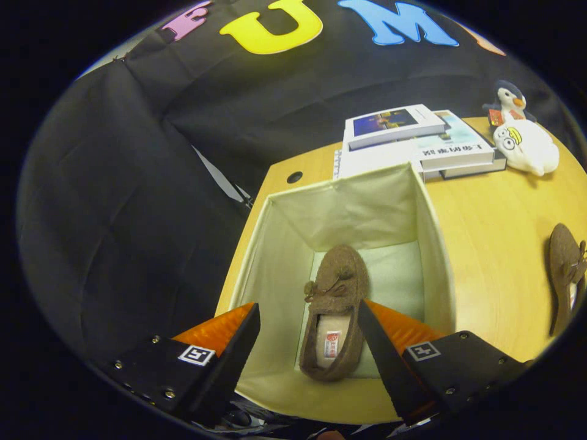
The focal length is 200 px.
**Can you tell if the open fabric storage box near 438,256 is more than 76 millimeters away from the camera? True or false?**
True.

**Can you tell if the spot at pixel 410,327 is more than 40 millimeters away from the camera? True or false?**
True.

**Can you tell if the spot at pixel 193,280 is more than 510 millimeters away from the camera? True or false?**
True.

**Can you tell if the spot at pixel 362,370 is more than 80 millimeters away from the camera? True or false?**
True.

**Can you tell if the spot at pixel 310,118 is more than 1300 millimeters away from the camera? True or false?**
False.

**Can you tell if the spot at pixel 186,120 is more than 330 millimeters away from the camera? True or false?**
True.

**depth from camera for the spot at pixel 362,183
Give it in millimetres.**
219 millimeters.

